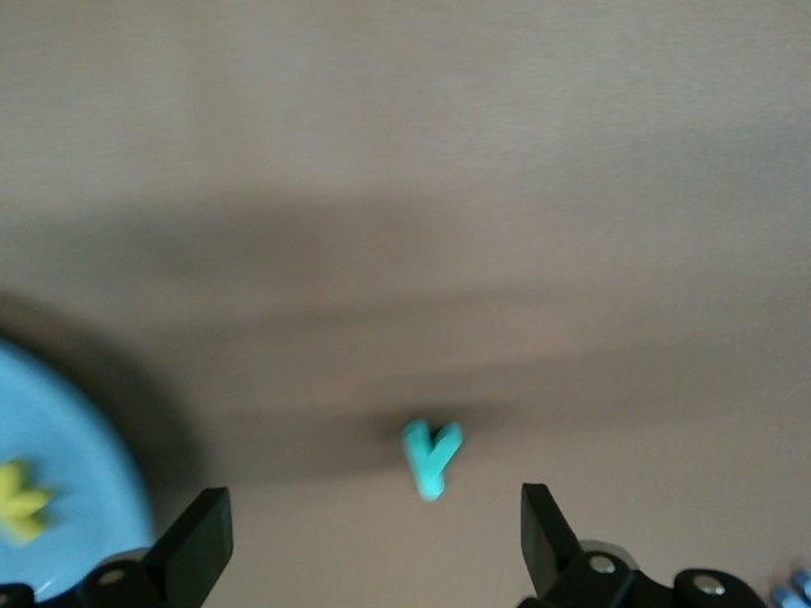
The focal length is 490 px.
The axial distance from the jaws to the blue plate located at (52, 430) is 4 cm.
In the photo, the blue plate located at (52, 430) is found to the left of the gripper.
